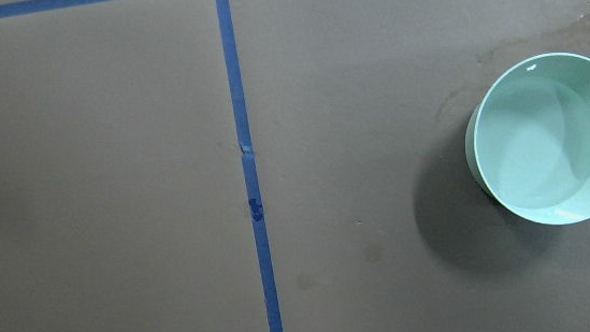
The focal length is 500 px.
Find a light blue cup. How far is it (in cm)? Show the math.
Position in the image: (542, 139)
Opposite edges: (542, 55), (542, 222)
Apparent size = 222 − 55 = 167 px
Physical size ≈ 11.7 cm
Distance from the camera = focal length × physical size ÷ apparent size = 500 × 11.7 ÷ 167 = 35.0 cm
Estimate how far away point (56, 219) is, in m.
0.38
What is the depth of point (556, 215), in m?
0.36
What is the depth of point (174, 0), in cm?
37.7
